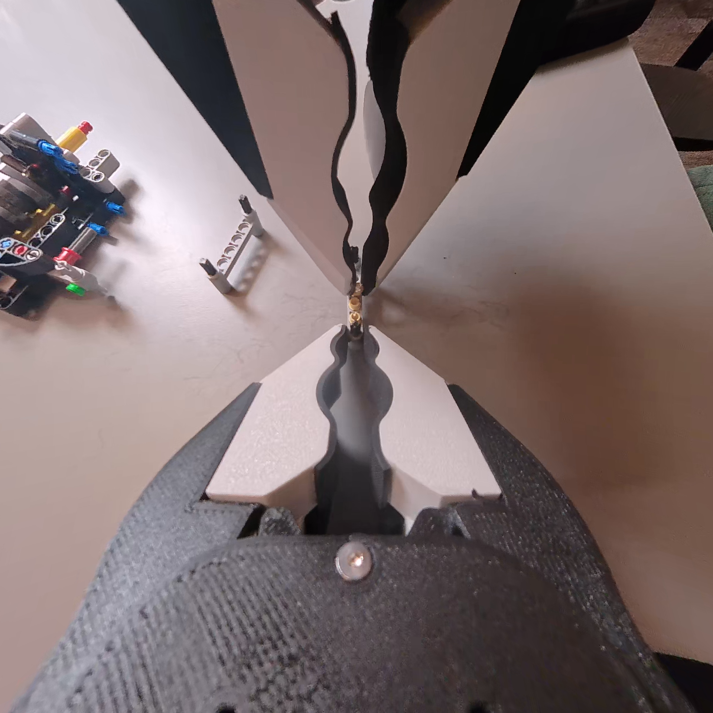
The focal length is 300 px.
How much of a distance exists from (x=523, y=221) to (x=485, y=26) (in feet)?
0.44

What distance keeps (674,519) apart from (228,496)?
186 mm

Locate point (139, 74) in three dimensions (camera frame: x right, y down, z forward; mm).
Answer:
(-154, -201, 213)

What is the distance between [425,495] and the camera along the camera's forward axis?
6.5 centimetres

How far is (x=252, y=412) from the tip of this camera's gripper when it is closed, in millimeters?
80

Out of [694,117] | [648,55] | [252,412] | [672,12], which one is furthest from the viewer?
[672,12]

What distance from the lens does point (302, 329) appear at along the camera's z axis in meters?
0.16

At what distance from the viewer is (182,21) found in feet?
0.18

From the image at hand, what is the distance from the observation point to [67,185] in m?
0.17

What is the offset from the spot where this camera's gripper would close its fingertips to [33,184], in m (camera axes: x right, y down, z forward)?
(-0.166, -0.074, 0.002)

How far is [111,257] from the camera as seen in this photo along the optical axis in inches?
6.66

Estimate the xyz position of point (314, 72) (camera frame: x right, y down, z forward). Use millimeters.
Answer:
(-9, -62, 66)

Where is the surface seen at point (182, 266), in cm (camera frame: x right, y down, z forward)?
(-9.8, -5.0, 16.8)

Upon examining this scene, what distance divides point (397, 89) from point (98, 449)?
0.595ft

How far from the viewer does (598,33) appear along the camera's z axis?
0.22 metres

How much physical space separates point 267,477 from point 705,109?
0.52m

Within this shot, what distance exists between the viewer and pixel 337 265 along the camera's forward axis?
0.381 ft

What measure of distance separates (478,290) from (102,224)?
8.65 inches

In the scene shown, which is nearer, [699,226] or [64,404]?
[64,404]

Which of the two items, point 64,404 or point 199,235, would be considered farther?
point 199,235

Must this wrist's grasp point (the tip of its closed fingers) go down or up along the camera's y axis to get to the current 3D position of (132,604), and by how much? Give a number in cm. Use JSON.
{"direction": "down", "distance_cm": 5.4}

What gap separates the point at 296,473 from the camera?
0.07m

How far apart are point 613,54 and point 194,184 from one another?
31.7 cm

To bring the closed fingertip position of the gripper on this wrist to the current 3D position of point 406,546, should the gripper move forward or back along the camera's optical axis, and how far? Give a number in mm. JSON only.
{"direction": "back", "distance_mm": 101}

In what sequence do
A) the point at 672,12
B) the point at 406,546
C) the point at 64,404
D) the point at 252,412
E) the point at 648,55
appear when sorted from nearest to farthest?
the point at 406,546 → the point at 252,412 → the point at 64,404 → the point at 648,55 → the point at 672,12

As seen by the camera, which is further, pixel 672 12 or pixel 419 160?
pixel 672 12

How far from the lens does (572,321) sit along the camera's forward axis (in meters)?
0.16
